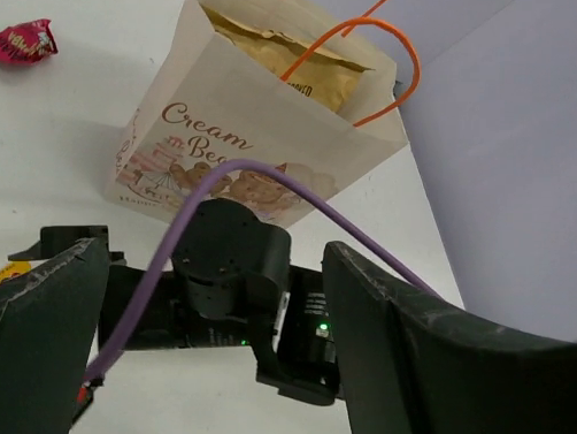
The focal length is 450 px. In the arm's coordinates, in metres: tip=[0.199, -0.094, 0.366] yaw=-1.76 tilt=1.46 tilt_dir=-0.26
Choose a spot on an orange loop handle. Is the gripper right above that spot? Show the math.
Orange loop handle: at (394, 105)
Spot straight below the gripper: (12, 390)
Error right in the image: about 0.224 m
Error up in the image: about 0.229 m
Image right, in the arm's axes = (cos(yaw), sin(yaw)) = (cos(-1.76), sin(-1.76)) = (-0.188, -0.982)
Image up, in the arm's axes = (-sin(yaw), cos(yaw)) = (0.982, -0.188)
Move = error right * image right + error up * image up = 0.224 * (-0.188, -0.982) + 0.229 * (0.982, -0.188) = (0.183, -0.263) m
Goal = tip + move = (0.199, -0.094) + (0.183, -0.263) = (0.382, -0.357) m
Distance to move = sqrt(0.183^2 + (-0.263)^2) = 0.320 m
Lined up (within 0.02 m)? 0.320 >= 0.02, so no
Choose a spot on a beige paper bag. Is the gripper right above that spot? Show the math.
Beige paper bag: at (213, 107)
Spot straight below the gripper: (12, 390)
Error right in the image: about 0.072 m
Error up in the image: about 0.204 m
Image right, in the arm's axes = (cos(yaw), sin(yaw)) = (cos(-1.76), sin(-1.76)) = (-0.188, -0.982)
Image up, in the arm's axes = (-sin(yaw), cos(yaw)) = (0.982, -0.188)
Move = error right * image right + error up * image up = 0.072 * (-0.188, -0.982) + 0.204 * (0.982, -0.188) = (0.187, -0.109) m
Goal = tip + move = (0.199, -0.094) + (0.187, -0.109) = (0.386, -0.203) m
Distance to move = sqrt(0.187^2 + (-0.109)^2) = 0.216 m
Lined up (within 0.02 m)? 0.216 >= 0.02, so no
